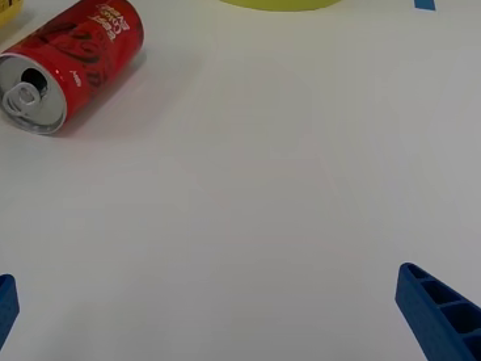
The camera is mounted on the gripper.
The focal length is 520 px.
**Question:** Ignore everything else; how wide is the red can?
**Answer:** 5.0 cm.

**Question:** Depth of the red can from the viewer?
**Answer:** 27.9 cm.

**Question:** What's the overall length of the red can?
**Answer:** 10.9 cm.

